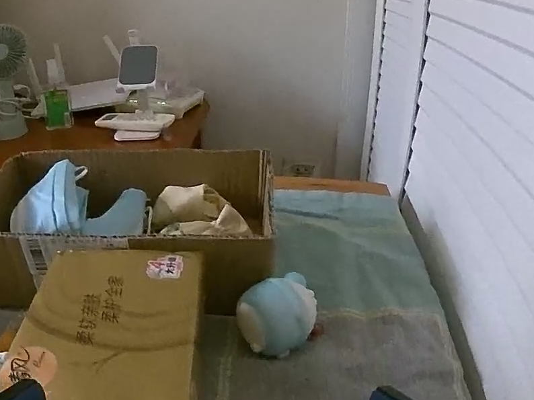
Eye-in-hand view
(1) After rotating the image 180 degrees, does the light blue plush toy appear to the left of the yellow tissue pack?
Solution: Yes.
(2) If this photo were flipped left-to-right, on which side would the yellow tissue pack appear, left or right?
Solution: Right.
